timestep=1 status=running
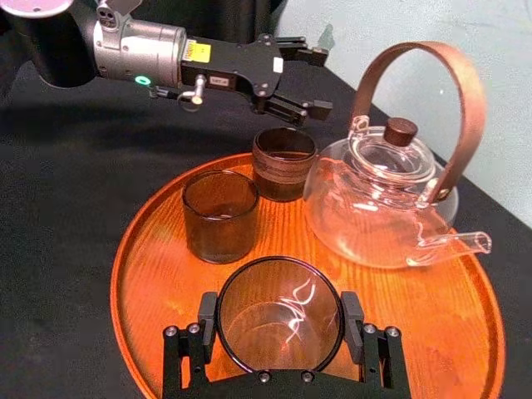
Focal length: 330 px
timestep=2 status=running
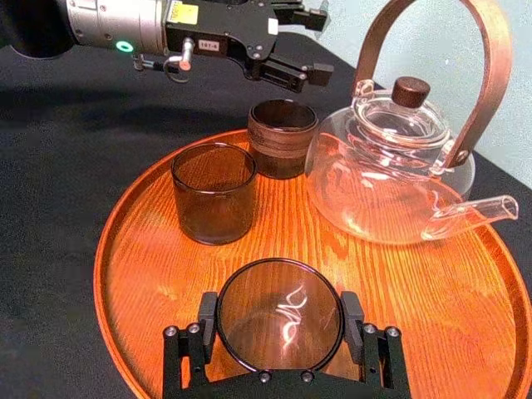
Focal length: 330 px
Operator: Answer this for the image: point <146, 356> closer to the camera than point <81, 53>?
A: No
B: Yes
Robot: B
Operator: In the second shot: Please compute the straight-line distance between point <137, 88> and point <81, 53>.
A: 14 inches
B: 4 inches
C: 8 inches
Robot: C
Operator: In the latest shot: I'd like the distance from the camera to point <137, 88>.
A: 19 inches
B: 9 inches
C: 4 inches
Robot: A
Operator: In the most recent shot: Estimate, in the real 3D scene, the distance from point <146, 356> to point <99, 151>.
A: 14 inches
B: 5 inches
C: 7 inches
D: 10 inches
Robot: D
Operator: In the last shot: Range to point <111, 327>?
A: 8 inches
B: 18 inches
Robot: A
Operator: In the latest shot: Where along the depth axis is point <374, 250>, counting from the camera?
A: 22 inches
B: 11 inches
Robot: B
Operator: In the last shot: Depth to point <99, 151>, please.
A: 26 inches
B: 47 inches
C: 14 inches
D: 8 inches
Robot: C
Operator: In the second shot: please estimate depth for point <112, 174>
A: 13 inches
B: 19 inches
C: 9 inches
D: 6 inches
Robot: A
